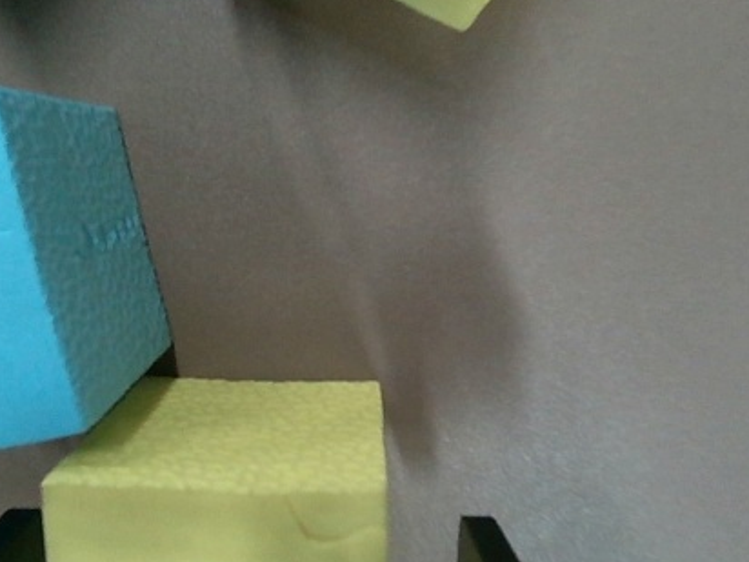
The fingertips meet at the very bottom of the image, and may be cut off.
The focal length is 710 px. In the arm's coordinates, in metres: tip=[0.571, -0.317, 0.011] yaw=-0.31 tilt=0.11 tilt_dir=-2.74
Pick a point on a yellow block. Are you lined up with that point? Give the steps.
Yellow block: at (220, 553)
Going straight down, the gripper lands at: (252, 552)
Offset right in the picture ~ 0.002 m
Offset up in the picture ~ 0.025 m
Picture right, in the arm's axes = (cos(yaw), sin(yaw)) = (cos(-0.31), sin(-0.31)) = (0.952, -0.305)
Picture up, in the arm's axes = (-sin(yaw), cos(yaw)) = (0.305, 0.952)
Move = offset right * picture right + offset up * picture up = 0.002 * (0.952, -0.305) + 0.025 * (0.305, 0.952) = (0.010, 0.023) m
New position = tip + move = (0.571, -0.317) + (0.010, 0.023) = (0.581, -0.294) m
Length of the move = sqrt(0.010**2 + 0.023**2) = 0.025 m
Lined up (within 0.02 m)? 0.025 >= 0.02, so no
